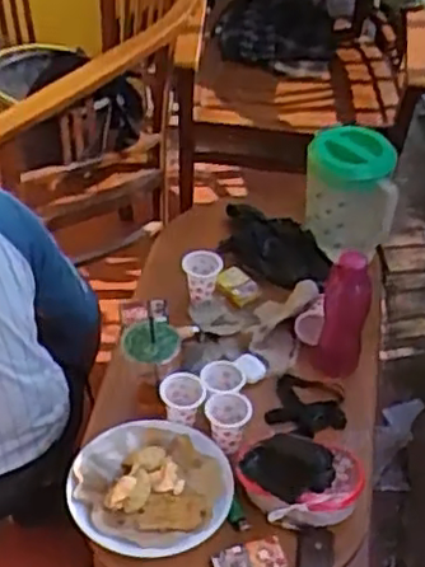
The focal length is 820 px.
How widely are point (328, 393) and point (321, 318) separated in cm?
15.7

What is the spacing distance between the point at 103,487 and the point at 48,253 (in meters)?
0.449

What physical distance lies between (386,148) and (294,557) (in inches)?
31.36

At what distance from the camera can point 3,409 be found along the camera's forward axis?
138.0cm

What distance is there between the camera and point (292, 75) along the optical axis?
2285 millimetres

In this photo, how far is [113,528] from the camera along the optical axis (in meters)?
1.165

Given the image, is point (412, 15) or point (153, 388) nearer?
point (153, 388)

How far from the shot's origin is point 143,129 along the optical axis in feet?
6.354

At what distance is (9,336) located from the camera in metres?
1.330

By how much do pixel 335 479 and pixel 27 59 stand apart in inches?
48.73

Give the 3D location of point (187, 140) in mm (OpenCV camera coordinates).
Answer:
(-67, -391, 2372)

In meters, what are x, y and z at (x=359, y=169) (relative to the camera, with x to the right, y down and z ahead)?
(0.265, -0.201, 1.513)

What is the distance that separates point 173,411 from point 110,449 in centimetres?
11.6

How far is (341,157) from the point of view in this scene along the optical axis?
152.9cm

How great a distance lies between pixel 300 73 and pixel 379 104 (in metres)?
0.228

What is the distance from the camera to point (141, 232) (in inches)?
82.66

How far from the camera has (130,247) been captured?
2.156m

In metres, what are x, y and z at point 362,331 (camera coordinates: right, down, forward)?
(0.254, 0.082, 1.389)

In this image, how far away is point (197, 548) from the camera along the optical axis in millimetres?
1140

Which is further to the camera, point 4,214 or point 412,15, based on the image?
point 412,15
